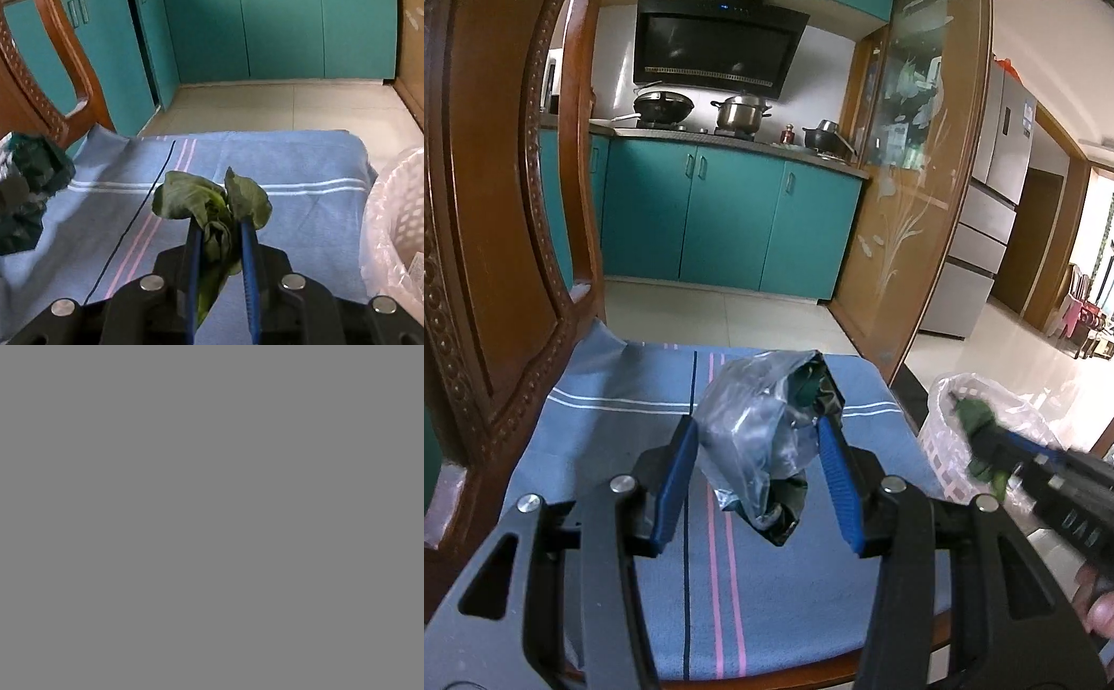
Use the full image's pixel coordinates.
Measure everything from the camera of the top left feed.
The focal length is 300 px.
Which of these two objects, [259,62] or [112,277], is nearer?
[112,277]

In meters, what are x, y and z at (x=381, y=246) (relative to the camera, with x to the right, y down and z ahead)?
(0.125, 0.057, 0.191)

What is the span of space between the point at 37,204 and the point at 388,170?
0.963ft

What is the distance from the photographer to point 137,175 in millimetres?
420

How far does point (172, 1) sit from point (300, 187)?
147.7cm

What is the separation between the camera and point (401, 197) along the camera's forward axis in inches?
10.55

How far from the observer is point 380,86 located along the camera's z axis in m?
1.437

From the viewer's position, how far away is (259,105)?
1488 millimetres

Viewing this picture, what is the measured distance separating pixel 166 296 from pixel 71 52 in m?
0.456

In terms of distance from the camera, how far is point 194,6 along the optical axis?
1.422 m

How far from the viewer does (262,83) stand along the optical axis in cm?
163.4

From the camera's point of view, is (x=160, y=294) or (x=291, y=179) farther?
(x=291, y=179)

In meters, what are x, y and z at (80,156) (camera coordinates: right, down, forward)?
(-0.222, -0.024, 0.468)

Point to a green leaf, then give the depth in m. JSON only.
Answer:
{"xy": [211, 209], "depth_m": 0.117}

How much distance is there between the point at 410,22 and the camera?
41.76 inches

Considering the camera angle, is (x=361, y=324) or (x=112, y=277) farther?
(x=112, y=277)

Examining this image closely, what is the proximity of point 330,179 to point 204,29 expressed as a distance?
1.422m

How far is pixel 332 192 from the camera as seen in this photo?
0.314m
